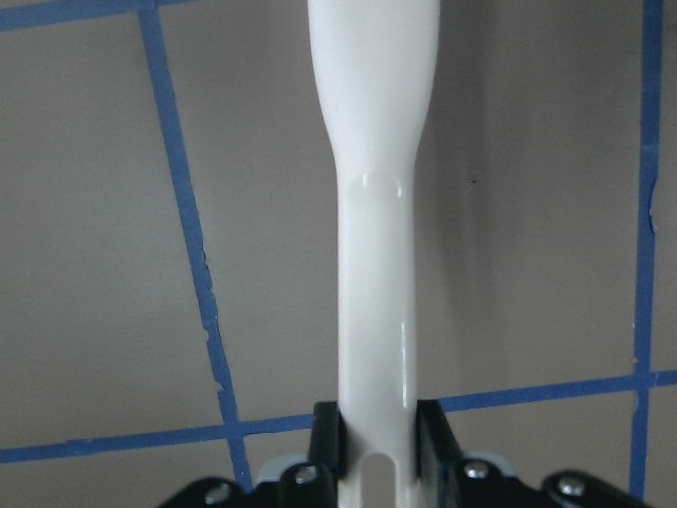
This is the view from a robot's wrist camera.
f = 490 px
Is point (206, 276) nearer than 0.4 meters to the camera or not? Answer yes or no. yes
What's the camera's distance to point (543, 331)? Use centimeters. About 27.8 centimeters.
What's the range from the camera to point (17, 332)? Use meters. It's 0.275 meters away.
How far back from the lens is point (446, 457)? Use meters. 0.121 meters from the camera.
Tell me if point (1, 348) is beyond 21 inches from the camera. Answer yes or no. no
